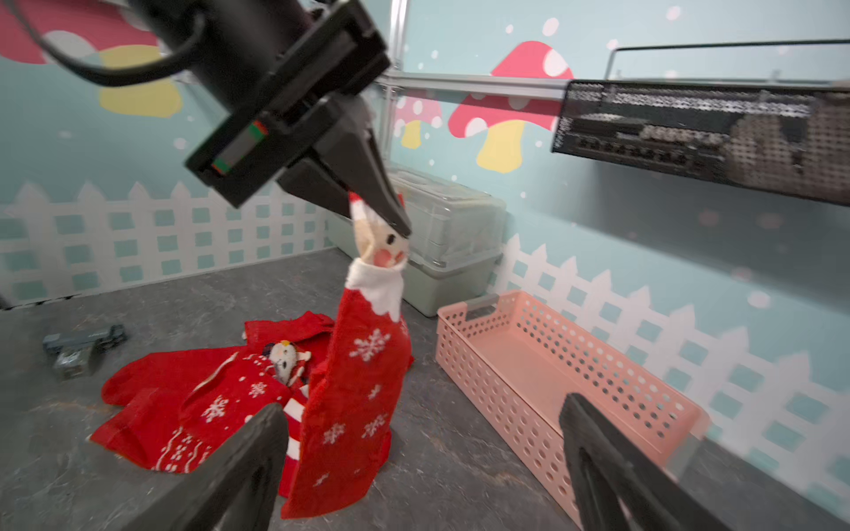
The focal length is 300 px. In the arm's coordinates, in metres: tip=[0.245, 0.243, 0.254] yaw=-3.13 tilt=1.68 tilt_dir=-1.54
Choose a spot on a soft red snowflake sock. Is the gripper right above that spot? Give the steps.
Soft red snowflake sock: at (359, 390)
Going straight down, the gripper lands: below the picture
Offset right in the picture ≈ -0.026 m
Offset up in the picture ≈ 0.059 m
Picture right, in the arm's axes = (cos(yaw), sin(yaw)) = (cos(-3.13), sin(-3.13)) = (-1.000, -0.012)
Picture up, in the arm's axes = (-sin(yaw), cos(yaw)) = (0.012, -1.000)
Move = offset right × picture right + offset up × picture up = -0.026 × (-1.000, -0.012) + 0.059 × (0.012, -1.000) = (0.027, -0.059) m
Goal = tip + move = (0.245, 0.243) + (0.027, -0.059) = (0.272, 0.184) m
Distance to move = √(0.027² + (-0.059)²) = 0.065 m
Lined up (within 0.02 m)? 0.065 ≥ 0.02, so no
